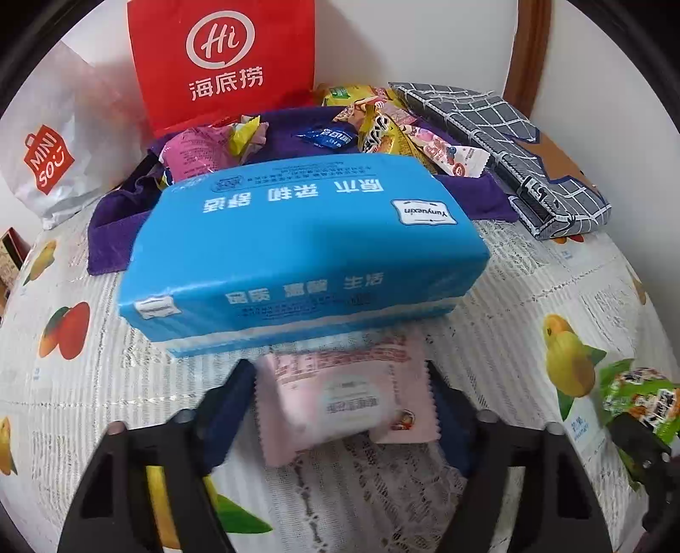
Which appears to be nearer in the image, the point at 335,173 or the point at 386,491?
the point at 386,491

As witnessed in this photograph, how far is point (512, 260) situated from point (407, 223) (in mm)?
131

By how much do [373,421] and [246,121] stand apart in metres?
0.249

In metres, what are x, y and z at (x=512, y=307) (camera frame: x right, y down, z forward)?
(0.116, 0.008, 0.144)

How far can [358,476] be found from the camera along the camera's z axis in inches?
3.64

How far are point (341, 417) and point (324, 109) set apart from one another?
335mm

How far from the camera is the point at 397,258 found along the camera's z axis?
0.090 metres

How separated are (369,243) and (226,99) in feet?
1.015

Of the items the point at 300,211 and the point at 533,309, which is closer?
the point at 300,211

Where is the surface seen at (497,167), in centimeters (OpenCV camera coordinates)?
(16.3, -12.8, 20.2)

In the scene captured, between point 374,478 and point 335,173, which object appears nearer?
point 374,478

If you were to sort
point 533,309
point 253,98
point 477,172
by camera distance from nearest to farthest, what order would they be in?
1. point 533,309
2. point 477,172
3. point 253,98

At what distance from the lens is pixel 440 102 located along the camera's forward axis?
0.994 ft

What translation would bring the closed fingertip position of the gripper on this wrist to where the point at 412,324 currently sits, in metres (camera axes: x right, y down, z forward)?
(0.041, -0.019, 0.006)

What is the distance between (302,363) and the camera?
0.108 meters

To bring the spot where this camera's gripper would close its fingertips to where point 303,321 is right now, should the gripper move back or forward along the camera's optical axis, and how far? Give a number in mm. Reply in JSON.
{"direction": "back", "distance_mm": 22}

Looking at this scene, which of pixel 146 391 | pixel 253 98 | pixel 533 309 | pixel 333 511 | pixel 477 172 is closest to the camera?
pixel 333 511

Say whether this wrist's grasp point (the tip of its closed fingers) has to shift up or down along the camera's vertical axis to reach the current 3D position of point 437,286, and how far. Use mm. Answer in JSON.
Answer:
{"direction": "up", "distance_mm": 38}

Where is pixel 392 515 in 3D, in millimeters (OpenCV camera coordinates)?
(24, 92, 79)

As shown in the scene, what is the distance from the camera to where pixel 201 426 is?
6.7cm

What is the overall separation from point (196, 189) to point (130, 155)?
291 millimetres

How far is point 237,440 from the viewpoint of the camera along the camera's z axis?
100mm

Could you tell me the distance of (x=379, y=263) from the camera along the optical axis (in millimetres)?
89

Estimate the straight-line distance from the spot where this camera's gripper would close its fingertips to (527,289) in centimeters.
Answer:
14.6

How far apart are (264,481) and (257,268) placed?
9.0 cm

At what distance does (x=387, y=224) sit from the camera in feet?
0.312

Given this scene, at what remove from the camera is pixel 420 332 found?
0.438 feet
